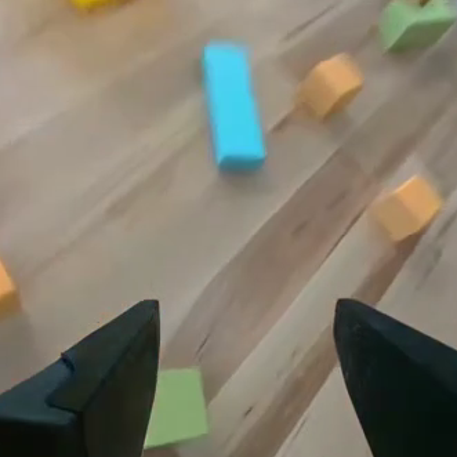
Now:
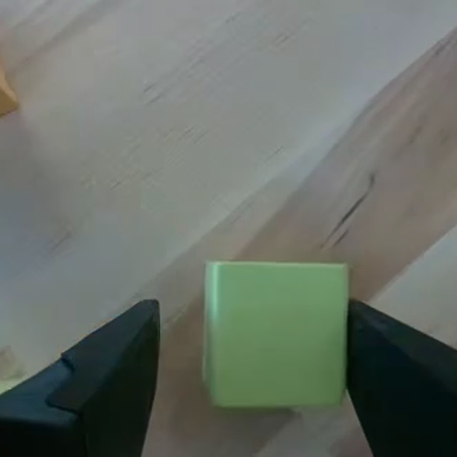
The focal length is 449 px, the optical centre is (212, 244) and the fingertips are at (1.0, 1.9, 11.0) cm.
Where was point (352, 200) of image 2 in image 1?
[204, 335]
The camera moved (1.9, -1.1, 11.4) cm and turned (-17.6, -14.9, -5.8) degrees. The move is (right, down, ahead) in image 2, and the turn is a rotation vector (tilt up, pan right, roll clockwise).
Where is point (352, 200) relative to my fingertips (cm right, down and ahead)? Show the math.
Same point in image 1: (204, 335)
Lens distortion: small
With the camera's turn undone = (204, 335) rotated by (17.6, 14.9, 5.8) degrees = (321, 200)
Disparity in x = 321 - 352 = -31 px
Pixels from centre = 321 - 212 = 109 px
Depth = (focal length * move right - pixels from centre * move ahead) / disparity = (449 * 1.9 - 109 * 11.4) / (-31) = (853.1 - 1242.6) / (-31) = -389.5 / (-31) = 12.6 cm
Right of the camera = (x - centre x) * depth / focal length = (352 - 212) * 12.6 / 449 = 3.9 cm
Down from the camera = (y - centre y) * depth / focal length = (200 - 244) * 12.6 / 449 = -1.2 cm
From the fingertips = (right, down, depth) - fingertips = (3.9, -1.2, 12.6) - (1.0, 1.9, 11.0) = (2.9, -3.1, 1.6) cm
Between the fingers? no
